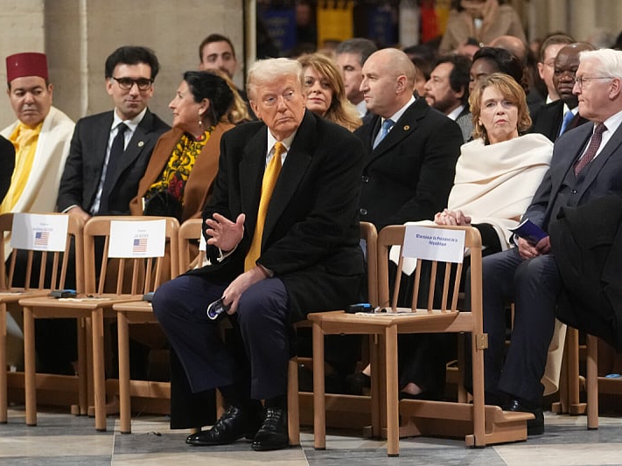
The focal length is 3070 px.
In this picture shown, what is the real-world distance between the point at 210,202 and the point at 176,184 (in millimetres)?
2072

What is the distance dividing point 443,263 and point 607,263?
943 mm

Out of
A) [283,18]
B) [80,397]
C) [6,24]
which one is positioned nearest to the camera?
[80,397]

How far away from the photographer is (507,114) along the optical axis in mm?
13754

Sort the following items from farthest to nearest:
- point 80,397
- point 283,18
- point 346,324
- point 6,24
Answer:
point 283,18 > point 6,24 > point 80,397 > point 346,324

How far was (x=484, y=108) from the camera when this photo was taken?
13848 millimetres

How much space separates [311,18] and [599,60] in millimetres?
11863

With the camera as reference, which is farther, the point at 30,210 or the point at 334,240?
the point at 30,210

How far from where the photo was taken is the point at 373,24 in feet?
81.9

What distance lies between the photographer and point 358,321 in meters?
11.8

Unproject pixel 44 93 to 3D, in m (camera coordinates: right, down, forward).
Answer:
(-1.45, -0.76, 16.71)

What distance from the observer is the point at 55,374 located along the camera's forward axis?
48.2ft

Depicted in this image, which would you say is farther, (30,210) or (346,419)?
(30,210)

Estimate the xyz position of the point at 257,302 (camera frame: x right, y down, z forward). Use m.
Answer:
(-0.21, 0.27, 11.94)

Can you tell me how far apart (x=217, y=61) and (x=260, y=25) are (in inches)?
142

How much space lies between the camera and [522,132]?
14152 mm

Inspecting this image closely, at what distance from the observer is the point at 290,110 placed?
12.6 m

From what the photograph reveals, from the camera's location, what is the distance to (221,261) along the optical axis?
12549 millimetres

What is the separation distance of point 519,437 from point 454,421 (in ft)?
1.11

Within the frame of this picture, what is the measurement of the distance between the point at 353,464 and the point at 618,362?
10.6ft

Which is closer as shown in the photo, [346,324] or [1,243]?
[346,324]

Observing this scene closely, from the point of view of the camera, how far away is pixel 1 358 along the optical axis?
13.7 meters

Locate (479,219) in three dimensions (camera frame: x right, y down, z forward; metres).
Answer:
(0.75, -0.06, 13.61)
